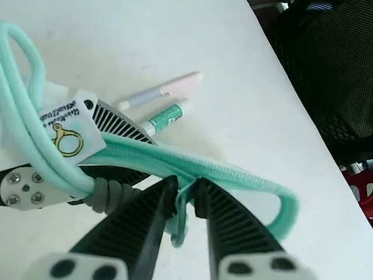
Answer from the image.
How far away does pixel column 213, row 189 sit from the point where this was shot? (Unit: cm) 12.2
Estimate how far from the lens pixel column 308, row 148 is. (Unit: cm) 44.5
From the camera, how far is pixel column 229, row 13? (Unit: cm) 43.1
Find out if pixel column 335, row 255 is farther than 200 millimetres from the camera yes
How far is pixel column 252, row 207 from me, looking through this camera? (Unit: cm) 37.1
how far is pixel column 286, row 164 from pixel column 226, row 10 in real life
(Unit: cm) 26.7
